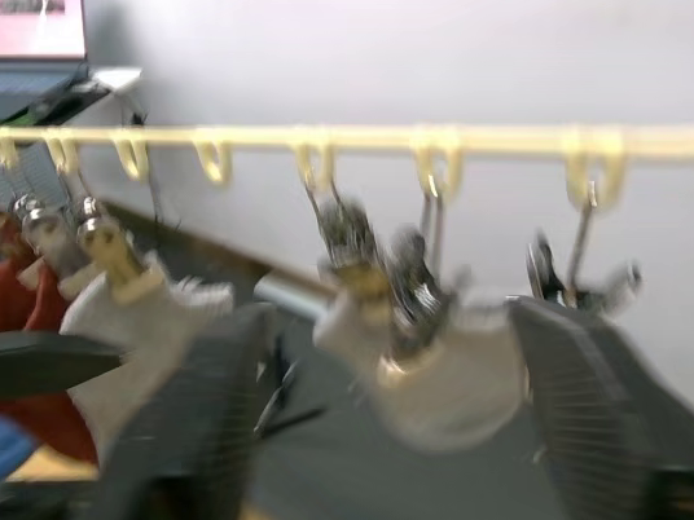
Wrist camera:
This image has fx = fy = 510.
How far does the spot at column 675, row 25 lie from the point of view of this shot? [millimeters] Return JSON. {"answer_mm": 670}
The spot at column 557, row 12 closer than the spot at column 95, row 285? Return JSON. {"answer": false}
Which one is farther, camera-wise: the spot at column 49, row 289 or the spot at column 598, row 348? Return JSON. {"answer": "spot at column 49, row 289"}
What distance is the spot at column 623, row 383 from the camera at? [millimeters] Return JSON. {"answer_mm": 71}
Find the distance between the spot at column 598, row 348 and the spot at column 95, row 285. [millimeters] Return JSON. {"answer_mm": 200}
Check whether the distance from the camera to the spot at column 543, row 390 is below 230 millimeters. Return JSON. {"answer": true}
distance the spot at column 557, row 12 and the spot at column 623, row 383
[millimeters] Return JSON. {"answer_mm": 803}
